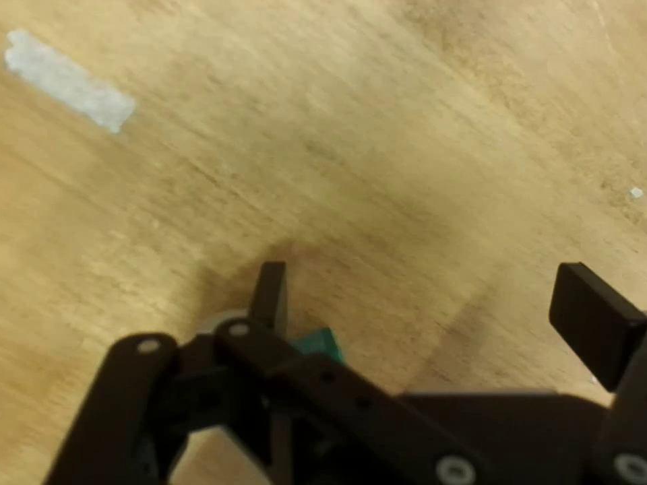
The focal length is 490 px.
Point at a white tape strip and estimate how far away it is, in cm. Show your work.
Position in the image: (42, 66)
Edge pixels: (54, 97), (76, 64)
Apparent size = √((76 - 54)² + (97 - 64)²) = 40 px
Real size ≈ 1.3 cm
Distance from the camera = focal length × real size / apparent size = 490 × 1.3 / 40 = 15.9 cm
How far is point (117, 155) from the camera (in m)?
0.17
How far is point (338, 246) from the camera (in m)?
0.18
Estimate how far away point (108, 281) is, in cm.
17.6
